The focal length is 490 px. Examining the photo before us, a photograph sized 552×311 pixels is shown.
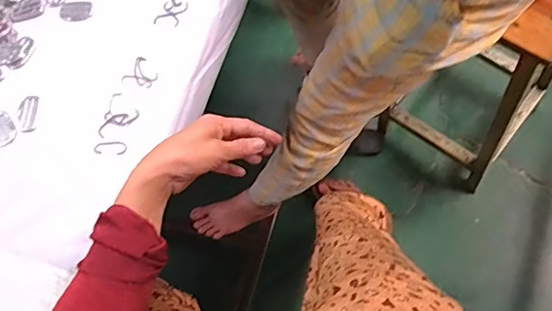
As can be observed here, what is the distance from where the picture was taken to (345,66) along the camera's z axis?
769mm

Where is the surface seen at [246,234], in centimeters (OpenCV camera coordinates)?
(-7.3, 19.6, 121.2)

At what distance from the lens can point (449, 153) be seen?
3.846 ft

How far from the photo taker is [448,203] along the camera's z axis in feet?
4.080

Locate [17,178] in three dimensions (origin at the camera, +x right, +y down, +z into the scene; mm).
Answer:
(-301, 28, 589)

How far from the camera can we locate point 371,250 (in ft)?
2.060

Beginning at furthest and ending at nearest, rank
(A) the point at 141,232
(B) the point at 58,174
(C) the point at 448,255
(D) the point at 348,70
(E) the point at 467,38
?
(C) the point at 448,255
(D) the point at 348,70
(E) the point at 467,38
(B) the point at 58,174
(A) the point at 141,232

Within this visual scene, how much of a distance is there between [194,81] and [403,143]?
83.5cm

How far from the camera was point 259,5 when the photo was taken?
1.433 metres

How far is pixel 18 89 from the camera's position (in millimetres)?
633

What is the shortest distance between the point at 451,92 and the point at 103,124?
3.468 ft

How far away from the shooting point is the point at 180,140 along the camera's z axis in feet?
1.604

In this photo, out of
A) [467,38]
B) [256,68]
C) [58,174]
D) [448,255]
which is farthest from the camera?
[256,68]

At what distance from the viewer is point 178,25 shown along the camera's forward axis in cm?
62.9

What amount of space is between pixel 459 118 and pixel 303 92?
622 millimetres

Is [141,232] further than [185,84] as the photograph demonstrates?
No

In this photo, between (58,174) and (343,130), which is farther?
(343,130)

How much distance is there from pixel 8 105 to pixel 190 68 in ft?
0.758

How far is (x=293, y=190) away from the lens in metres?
1.029

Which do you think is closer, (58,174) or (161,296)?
(58,174)

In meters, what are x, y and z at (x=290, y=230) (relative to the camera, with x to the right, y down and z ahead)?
(0.037, 0.191, 1.247)

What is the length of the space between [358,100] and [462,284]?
0.614 m

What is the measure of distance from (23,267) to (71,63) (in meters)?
0.252
